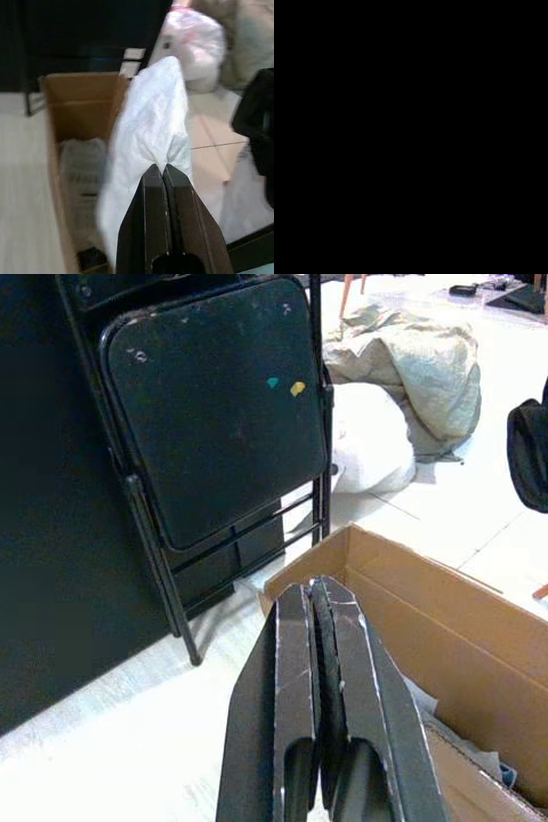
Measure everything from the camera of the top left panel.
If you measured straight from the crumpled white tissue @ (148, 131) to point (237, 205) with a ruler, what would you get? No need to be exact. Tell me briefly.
66 centimetres

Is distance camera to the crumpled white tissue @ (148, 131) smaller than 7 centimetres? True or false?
False.

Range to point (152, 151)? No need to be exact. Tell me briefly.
It's 11 centimetres away.

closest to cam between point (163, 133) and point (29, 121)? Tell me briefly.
Should be point (163, 133).

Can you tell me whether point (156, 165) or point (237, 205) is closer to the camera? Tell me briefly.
It looks like point (156, 165) is nearer.

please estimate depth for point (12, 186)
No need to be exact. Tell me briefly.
It's 82 centimetres away.

